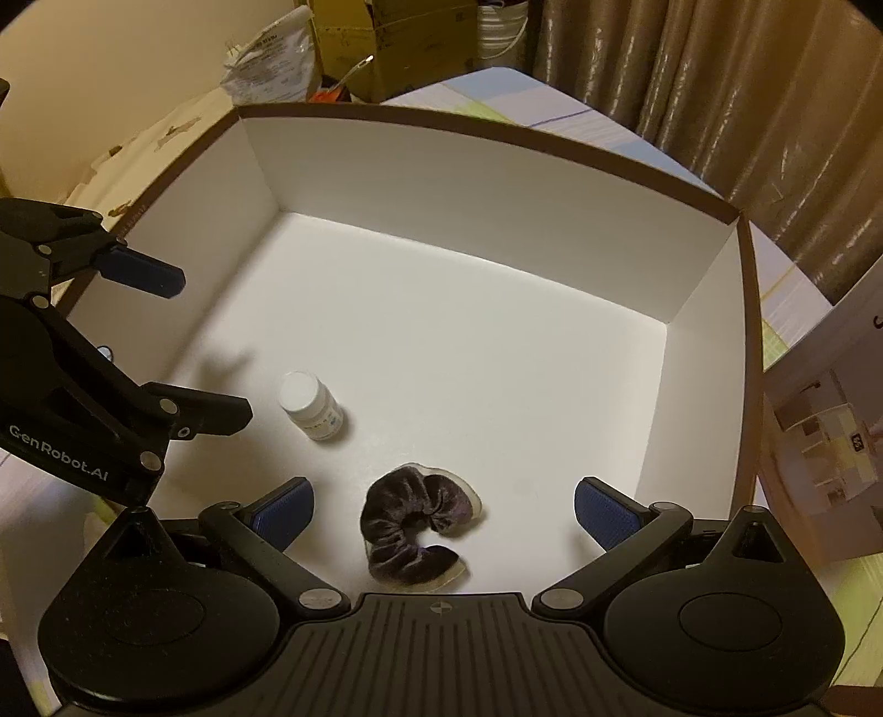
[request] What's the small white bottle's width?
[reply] about 27 millimetres
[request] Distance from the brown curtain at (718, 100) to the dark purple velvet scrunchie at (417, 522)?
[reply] about 1387 millimetres
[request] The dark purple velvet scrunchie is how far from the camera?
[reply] about 216 millimetres
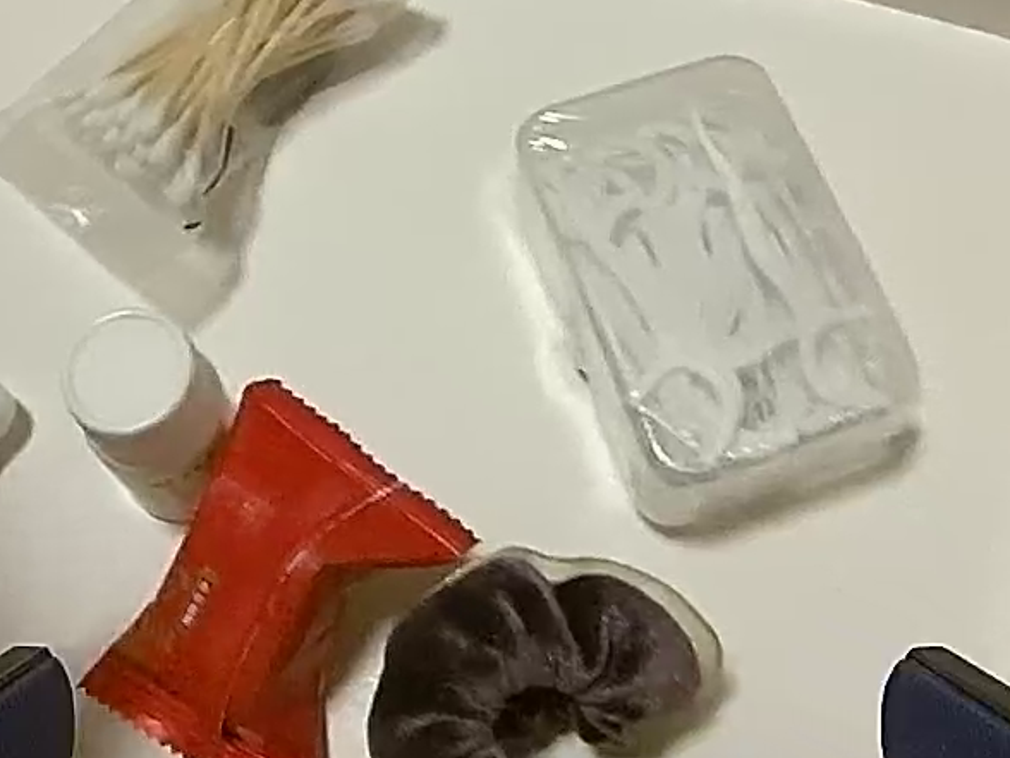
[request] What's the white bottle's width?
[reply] about 34 millimetres
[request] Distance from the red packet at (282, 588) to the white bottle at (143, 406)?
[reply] about 40 millimetres
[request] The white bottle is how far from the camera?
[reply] about 219 millimetres
